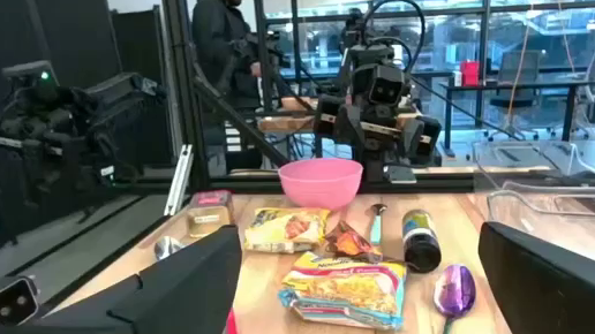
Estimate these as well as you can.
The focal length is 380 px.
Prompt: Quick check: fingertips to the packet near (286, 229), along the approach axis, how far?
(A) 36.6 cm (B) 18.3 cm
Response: A

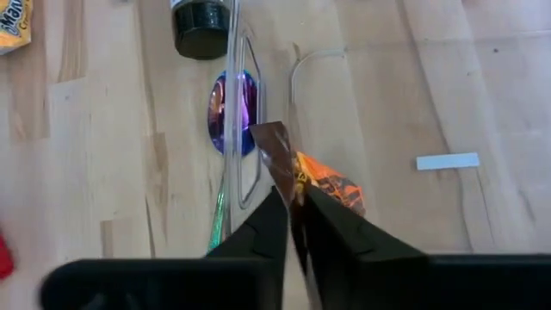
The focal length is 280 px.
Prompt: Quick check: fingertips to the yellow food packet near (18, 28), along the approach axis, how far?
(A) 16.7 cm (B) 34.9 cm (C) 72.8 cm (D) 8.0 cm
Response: A

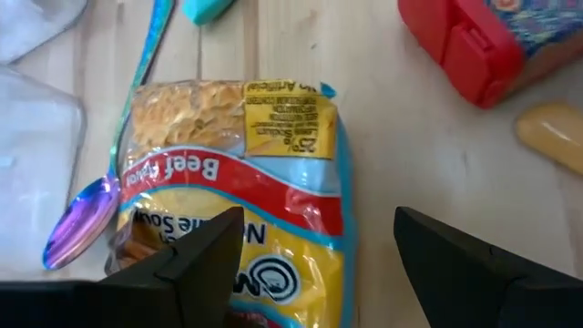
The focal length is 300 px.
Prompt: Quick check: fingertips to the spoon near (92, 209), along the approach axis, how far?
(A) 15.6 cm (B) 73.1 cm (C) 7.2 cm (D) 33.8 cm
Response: C

